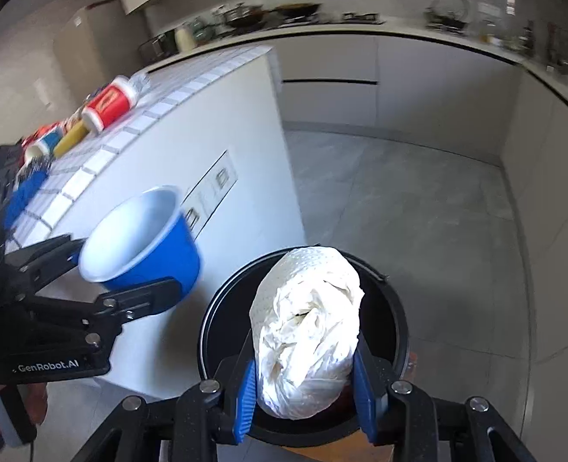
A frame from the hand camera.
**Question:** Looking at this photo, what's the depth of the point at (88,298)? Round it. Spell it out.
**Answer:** twenty-five centimetres

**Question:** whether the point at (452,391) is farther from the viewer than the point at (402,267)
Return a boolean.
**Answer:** false

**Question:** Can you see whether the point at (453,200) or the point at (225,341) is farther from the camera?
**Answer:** the point at (453,200)

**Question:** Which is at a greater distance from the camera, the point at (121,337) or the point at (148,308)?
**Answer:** the point at (121,337)

